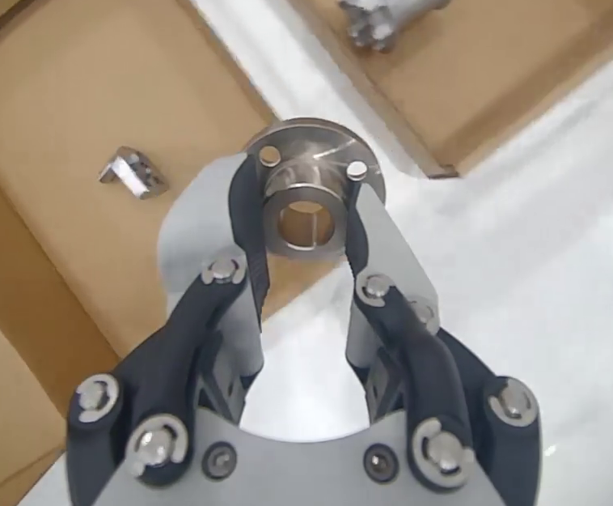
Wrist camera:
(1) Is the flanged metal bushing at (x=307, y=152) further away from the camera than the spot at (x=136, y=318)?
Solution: No.
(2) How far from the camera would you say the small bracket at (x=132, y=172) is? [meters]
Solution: 0.252 meters.
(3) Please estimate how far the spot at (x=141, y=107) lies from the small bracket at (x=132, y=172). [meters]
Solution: 0.054 meters.
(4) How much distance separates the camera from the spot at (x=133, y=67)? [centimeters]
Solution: 25.9 centimeters.
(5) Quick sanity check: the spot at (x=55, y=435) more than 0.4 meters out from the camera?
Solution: No.
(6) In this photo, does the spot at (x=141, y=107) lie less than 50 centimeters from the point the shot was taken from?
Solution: Yes.
